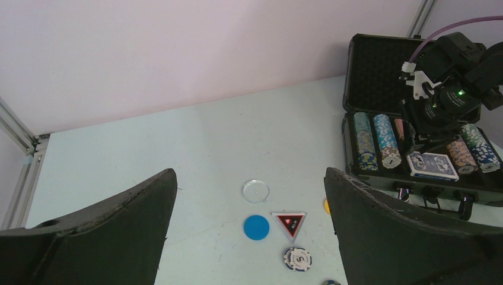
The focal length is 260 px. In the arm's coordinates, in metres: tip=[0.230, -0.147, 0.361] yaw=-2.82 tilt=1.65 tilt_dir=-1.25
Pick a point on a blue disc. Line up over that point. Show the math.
Blue disc: pixel (255, 227)
Spot straight below the gripper: below the image
Offset right in the image ≈ 0.012 m
Offset up in the image ≈ 0.136 m
Image right, in the arm's axes = (cos(yaw), sin(yaw)) = (cos(-2.82), sin(-2.82)) = (-0.949, -0.316)
Image up, in the arm's axes = (-sin(yaw), cos(yaw)) = (0.316, -0.949)
Move = offset right * image right + offset up * image up = 0.012 * (-0.949, -0.316) + 0.136 * (0.316, -0.949) = (0.032, -0.133) m
Goal = tip + move = (0.230, -0.147) + (0.032, -0.133) = (0.262, -0.280) m
Distance to move = sqrt(0.032^2 + (-0.133)^2) = 0.137 m
Lined up before the move (within 0.02 m)? 0.137 >= 0.02, so no
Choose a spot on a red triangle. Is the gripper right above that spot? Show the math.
Red triangle: pixel (288, 223)
Spot straight below the gripper: below the image
Offset right in the image ≈ 0.076 m
Offset up in the image ≈ 0.142 m
Image right, in the arm's axes = (cos(yaw), sin(yaw)) = (cos(-2.82), sin(-2.82)) = (-0.949, -0.316)
Image up, in the arm's axes = (-sin(yaw), cos(yaw)) = (0.316, -0.949)
Move = offset right * image right + offset up * image up = 0.076 * (-0.949, -0.316) + 0.142 * (0.316, -0.949) = (-0.027, -0.159) m
Goal = tip + move = (0.230, -0.147) + (-0.027, -0.159) = (0.203, -0.306) m
Distance to move = sqrt((-0.027)^2 + (-0.159)^2) = 0.161 m
Lined up (within 0.02 m)? 0.161 >= 0.02, so no
